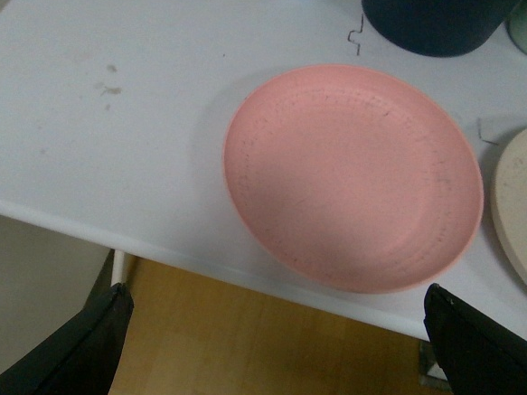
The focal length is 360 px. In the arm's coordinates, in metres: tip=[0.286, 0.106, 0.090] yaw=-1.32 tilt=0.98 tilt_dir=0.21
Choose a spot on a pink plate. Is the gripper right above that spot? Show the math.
Pink plate: at (352, 174)
Where the gripper would land: (213, 375)
Gap right in the picture ~ 0.111 m
Gap up in the picture ~ 0.153 m
Picture right, in the arm's axes = (cos(yaw), sin(yaw)) = (cos(-1.32), sin(-1.32)) = (0.248, -0.969)
Picture up, in the arm's axes = (-sin(yaw), cos(yaw)) = (0.969, 0.248)
Move = gap right * picture right + gap up * picture up = 0.111 * (0.248, -0.969) + 0.153 * (0.969, 0.248) = (0.176, -0.070) m
Goal = tip + move = (0.286, 0.106) + (0.176, -0.070) = (0.462, 0.036) m
Length of the move = sqrt(0.176**2 + (-0.070)**2) = 0.189 m
Lined up (within 0.02 m)? 0.189 >= 0.02, so no
